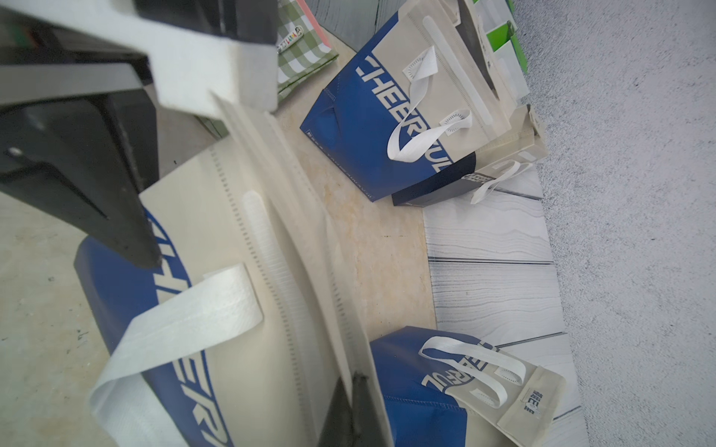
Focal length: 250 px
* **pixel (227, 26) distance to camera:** 2.6 in
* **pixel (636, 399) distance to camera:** 15.6 in
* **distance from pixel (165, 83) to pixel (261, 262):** 2.3 in
